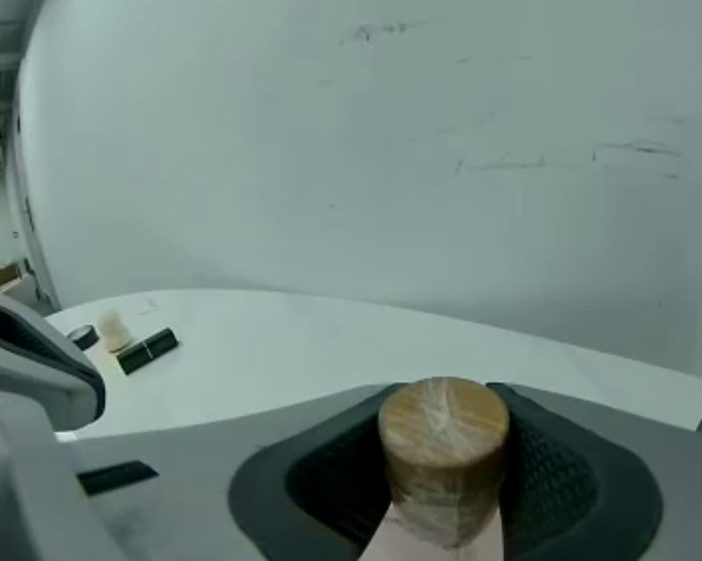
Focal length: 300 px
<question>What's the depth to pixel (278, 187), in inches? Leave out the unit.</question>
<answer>15.4</answer>
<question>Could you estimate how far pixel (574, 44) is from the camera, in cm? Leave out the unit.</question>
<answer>15.6</answer>
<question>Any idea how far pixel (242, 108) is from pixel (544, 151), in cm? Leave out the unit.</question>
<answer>37.4</answer>
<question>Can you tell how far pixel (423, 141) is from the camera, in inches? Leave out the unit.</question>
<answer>10.6</answer>
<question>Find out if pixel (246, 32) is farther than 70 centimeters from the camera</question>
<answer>No</answer>
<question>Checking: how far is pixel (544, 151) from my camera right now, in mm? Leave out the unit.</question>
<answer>208</answer>
